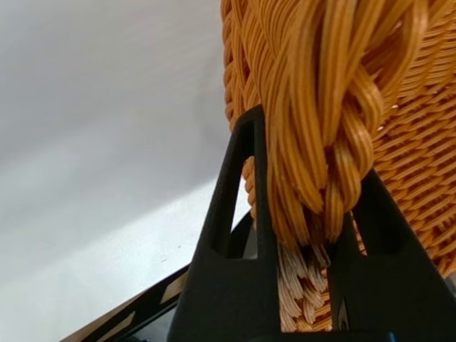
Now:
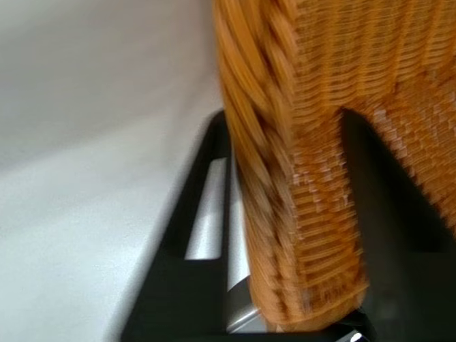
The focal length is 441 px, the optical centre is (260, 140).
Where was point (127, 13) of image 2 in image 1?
out of view
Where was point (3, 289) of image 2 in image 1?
[48, 192]
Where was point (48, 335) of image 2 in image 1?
[88, 248]
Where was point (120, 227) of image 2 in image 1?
[138, 137]
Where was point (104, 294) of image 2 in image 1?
[132, 209]
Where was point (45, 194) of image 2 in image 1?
[76, 96]
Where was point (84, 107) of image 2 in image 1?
[100, 15]
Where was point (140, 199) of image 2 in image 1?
[153, 109]
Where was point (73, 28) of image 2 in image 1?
out of view
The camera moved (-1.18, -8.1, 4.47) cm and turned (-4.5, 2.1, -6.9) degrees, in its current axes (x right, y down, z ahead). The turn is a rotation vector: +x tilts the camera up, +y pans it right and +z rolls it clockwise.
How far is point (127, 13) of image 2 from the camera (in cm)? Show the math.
Match in image 1: out of view, so can't triangulate
Estimated depth ~ 16.3 cm
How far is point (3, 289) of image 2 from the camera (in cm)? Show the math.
Match in image 1: (48, 192)
Lens distortion: small
With the camera's turn undone = (48, 192) rotated by (4.5, -2.1, 6.9) degrees = (26, 131)
Parallax in y = 131 - 289 = -158 px
Pixels from centre = 131 - 140 = -9 px
Depth = (focal length * move down - pixels from centre * move ahead) / parallax = (441 * (-8.1) - (-9) * 4.47) / (-158) = (-3572.1 - (-40.23)) / (-158) = -3531.87 / (-158) = 22.4 cm
